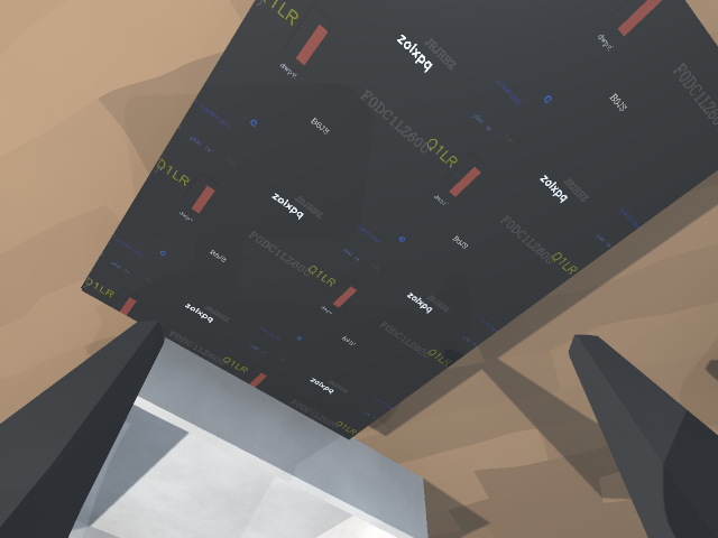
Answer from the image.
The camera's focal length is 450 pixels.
line length the book at column 405, row 184 to the tray at column 229, row 491 (cm): 24.7
the surface at column 513, row 353 distance to camera (cm): 22.6
the tray at column 229, row 491 distance from lens (cm): 29.9
camera depth of the book at column 405, row 184 (cm): 16.1
